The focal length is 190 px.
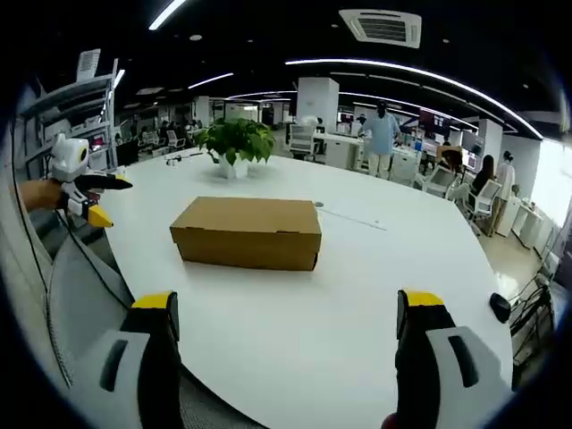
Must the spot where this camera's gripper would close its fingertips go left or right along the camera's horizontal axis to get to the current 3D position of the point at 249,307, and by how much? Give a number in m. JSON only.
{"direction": "left", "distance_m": 0.075}

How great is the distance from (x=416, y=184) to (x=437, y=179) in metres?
0.359

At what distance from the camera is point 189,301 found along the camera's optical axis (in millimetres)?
279

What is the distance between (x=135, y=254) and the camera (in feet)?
1.170

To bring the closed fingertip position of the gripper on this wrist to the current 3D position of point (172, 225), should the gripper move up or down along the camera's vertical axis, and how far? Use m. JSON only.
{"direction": "up", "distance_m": 0.027}

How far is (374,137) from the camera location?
237.1 centimetres

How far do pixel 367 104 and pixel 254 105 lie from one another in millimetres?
3812

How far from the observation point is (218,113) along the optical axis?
590.9 centimetres

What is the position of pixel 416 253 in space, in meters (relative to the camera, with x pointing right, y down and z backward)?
(0.359, 0.116, -0.422)

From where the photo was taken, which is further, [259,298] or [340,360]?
[259,298]

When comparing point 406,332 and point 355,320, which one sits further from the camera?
point 355,320

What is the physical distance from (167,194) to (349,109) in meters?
6.462

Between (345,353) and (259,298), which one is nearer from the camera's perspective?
(345,353)

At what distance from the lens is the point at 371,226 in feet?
1.768

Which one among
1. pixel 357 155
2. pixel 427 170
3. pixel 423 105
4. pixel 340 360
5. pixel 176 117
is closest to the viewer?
pixel 340 360

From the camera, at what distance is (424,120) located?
83.57 inches

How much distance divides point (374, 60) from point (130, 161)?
4.664m

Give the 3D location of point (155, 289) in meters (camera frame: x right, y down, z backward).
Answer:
(-0.263, 0.155, -0.284)

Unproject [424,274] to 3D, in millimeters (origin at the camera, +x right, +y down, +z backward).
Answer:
(336, 155, -349)

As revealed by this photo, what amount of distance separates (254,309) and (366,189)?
0.735m

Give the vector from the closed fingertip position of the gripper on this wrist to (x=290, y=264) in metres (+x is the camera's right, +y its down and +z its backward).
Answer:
(-0.004, 0.049, -0.237)

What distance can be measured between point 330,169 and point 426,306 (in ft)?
3.552

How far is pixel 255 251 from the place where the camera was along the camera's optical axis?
34.8 centimetres

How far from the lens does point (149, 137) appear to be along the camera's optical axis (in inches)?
188.17

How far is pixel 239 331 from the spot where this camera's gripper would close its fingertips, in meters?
0.196

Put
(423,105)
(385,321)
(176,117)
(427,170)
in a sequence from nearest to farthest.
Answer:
(385,321) < (427,170) < (423,105) < (176,117)

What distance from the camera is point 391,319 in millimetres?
259
